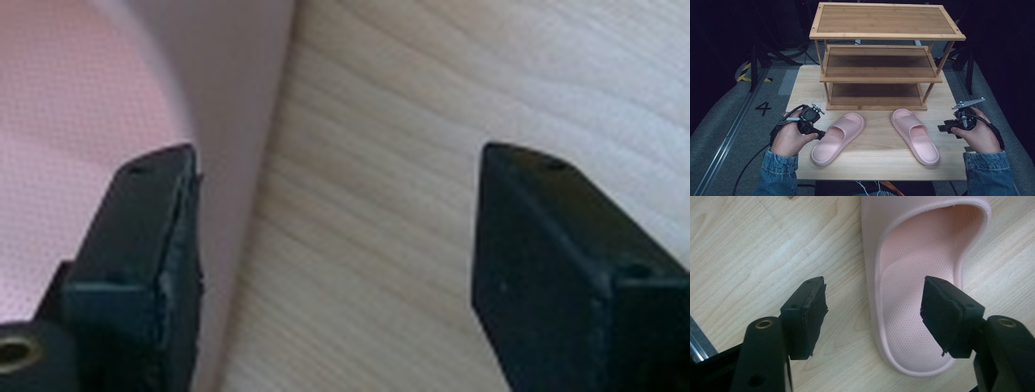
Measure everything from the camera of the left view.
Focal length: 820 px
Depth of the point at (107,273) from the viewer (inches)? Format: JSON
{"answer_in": 3.0}
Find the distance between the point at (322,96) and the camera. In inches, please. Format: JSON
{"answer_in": 8.3}
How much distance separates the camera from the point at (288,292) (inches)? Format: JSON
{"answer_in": 7.9}
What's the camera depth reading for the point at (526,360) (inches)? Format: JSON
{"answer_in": 3.6}
